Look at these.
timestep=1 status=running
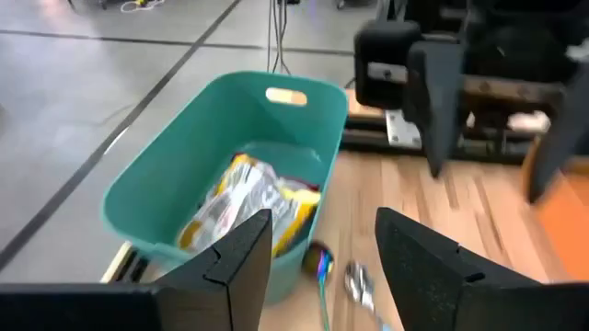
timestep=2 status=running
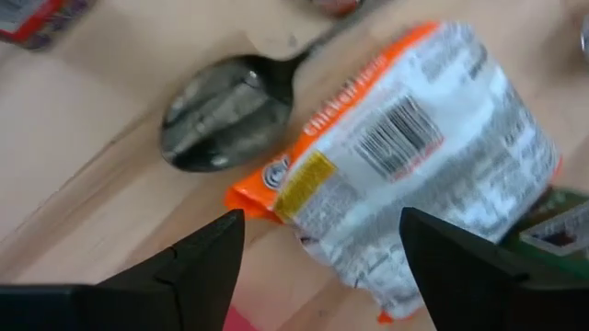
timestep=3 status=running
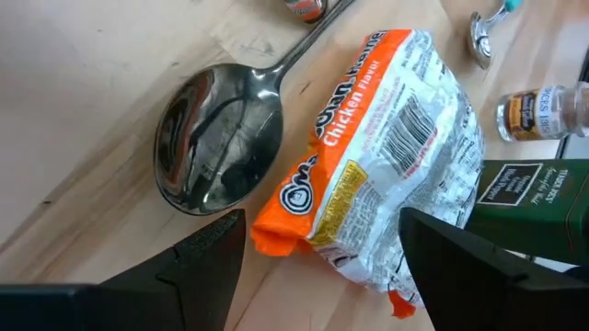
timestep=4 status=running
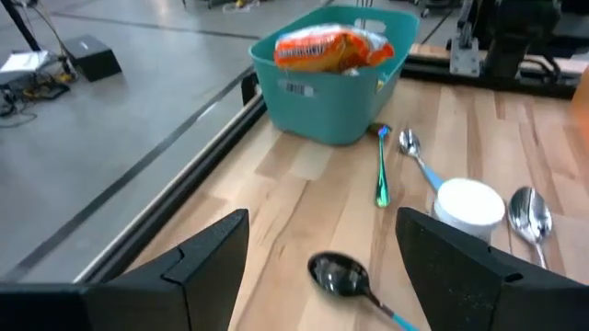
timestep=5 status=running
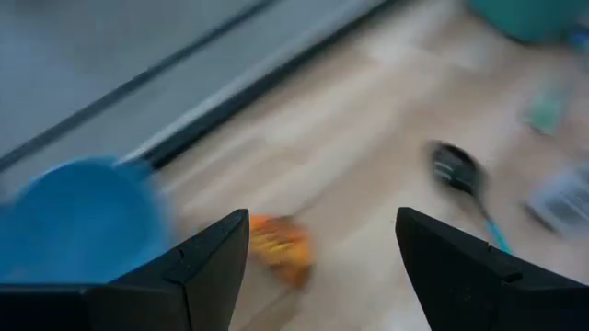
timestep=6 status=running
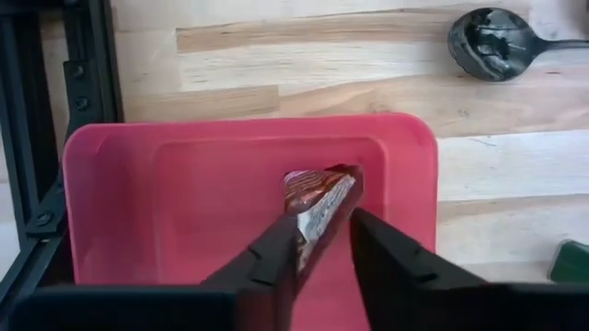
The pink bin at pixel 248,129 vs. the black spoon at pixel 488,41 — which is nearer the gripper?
the pink bin
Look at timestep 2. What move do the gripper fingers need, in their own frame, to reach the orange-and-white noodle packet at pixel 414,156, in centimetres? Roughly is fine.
4 cm to the right; 2 cm up; 2 cm forward
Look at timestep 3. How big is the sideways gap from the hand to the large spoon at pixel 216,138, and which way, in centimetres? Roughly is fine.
3 cm to the left
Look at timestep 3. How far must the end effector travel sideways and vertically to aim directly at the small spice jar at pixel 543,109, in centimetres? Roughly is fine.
17 cm to the right; 2 cm up
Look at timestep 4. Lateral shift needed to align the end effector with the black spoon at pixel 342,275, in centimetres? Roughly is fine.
3 cm to the right
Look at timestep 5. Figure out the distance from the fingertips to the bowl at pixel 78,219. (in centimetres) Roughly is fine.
about 28 cm
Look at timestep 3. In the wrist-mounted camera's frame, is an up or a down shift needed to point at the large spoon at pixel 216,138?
up
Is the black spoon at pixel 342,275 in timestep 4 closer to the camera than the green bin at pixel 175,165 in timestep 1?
yes
